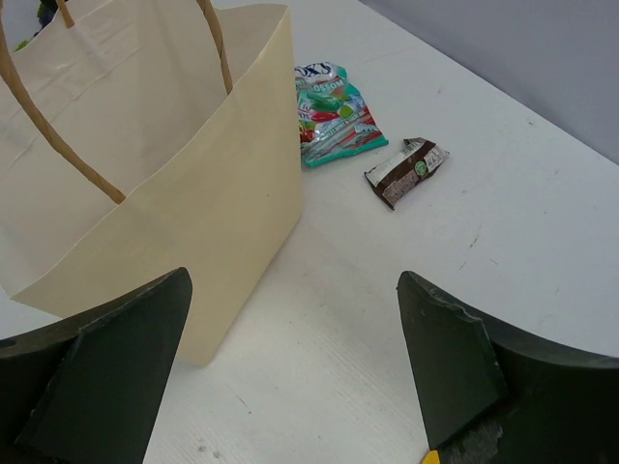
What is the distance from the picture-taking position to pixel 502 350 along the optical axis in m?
0.07

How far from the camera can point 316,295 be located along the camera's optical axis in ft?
1.41

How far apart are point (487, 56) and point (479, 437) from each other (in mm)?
596

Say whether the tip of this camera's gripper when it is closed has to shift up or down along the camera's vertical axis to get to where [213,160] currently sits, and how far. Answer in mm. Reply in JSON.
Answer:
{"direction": "up", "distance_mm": 61}

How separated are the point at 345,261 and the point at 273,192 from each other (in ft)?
0.50

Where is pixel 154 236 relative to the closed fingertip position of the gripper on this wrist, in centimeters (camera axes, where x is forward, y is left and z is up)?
(5.9, 8.0, 1.7)

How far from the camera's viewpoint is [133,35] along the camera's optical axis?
0.901 feet

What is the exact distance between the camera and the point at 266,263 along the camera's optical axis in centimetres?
40.9

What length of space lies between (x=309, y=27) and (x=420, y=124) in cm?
24.6

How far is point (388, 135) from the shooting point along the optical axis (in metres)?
0.52

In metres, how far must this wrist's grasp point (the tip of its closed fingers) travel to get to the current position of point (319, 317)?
0.28

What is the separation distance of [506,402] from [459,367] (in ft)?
0.07

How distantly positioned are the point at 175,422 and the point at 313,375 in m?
0.15

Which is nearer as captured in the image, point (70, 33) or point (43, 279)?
point (43, 279)

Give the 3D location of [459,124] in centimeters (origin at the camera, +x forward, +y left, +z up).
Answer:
(52.6, -20.9, 15.8)

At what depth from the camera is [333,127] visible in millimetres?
483

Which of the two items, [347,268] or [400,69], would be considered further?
[400,69]

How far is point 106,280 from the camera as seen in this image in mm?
195

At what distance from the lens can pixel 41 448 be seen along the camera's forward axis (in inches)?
2.80

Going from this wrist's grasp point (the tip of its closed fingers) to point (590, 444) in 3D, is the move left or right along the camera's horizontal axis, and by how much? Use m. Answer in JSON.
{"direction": "right", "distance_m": 0.046}

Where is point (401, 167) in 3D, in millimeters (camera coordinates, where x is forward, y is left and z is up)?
(460, -112, 85)

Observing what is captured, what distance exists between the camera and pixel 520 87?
536 millimetres

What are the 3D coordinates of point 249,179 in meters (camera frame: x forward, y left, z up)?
(0.271, 0.044, 0.042)

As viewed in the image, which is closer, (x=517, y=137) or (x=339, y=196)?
(x=339, y=196)

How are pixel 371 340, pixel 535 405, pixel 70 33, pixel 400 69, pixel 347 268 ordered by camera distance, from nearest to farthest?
1. pixel 535 405
2. pixel 70 33
3. pixel 371 340
4. pixel 347 268
5. pixel 400 69

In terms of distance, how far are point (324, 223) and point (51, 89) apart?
29.5cm

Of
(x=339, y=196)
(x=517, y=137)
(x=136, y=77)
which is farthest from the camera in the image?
(x=517, y=137)
